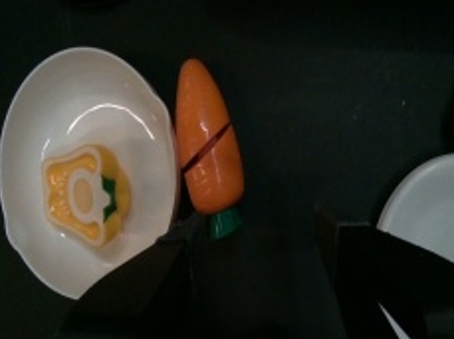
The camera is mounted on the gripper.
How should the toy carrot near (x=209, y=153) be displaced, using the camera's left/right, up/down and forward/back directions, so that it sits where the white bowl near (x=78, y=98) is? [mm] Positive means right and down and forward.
[-93, -31, +33]

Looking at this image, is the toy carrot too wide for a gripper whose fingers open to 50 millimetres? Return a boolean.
false

